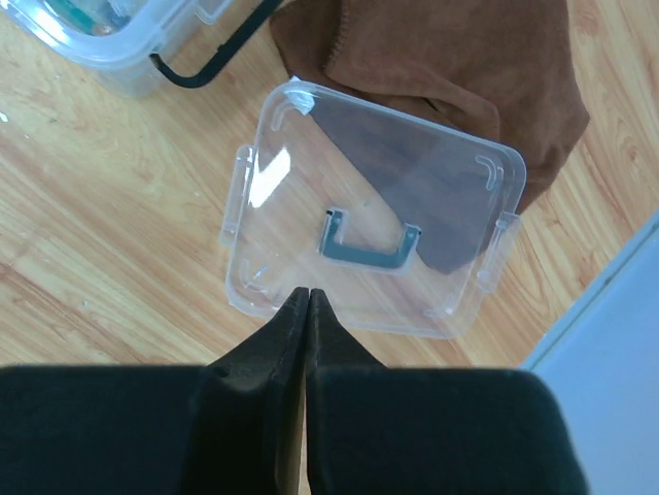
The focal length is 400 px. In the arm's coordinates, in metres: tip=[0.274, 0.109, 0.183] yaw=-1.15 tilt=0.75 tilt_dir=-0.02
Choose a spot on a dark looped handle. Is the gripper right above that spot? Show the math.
Dark looped handle: at (224, 52)
Going straight down, the gripper lands at: (235, 228)
Offset right in the image: about -0.013 m
Offset up in the image: about 0.106 m
Image right, in the arm's axes = (cos(yaw), sin(yaw)) = (cos(-1.15), sin(-1.15)) = (0.408, -0.913)
Image up, in the arm's axes = (-sin(yaw), cos(yaw)) = (0.913, 0.408)
Move = offset right * image right + offset up * image up = -0.013 * (0.408, -0.913) + 0.106 * (0.913, 0.408) = (0.091, 0.055) m
Goal = tip + move = (0.274, 0.109) + (0.091, 0.055) = (0.365, 0.164) m
Length of the move = sqrt(0.091^2 + 0.055^2) = 0.106 m
Lined up (within 0.02 m)? 0.106 >= 0.02, so no
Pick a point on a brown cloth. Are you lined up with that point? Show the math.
Brown cloth: at (481, 67)
Going straight down, the gripper lands at: (235, 228)
Offset right in the image: about 0.192 m
Offset up in the image: about 0.123 m
Image right, in the arm's axes = (cos(yaw), sin(yaw)) = (cos(-1.15), sin(-1.15)) = (0.408, -0.913)
Image up, in the arm's axes = (-sin(yaw), cos(yaw)) = (0.913, 0.408)
Move = offset right * image right + offset up * image up = 0.192 * (0.408, -0.913) + 0.123 * (0.913, 0.408) = (0.191, -0.125) m
Goal = tip + move = (0.274, 0.109) + (0.191, -0.125) = (0.465, -0.016) m
Length of the move = sqrt(0.191^2 + (-0.125)^2) = 0.228 m
Lined up (within 0.02 m)? 0.228 >= 0.02, so no
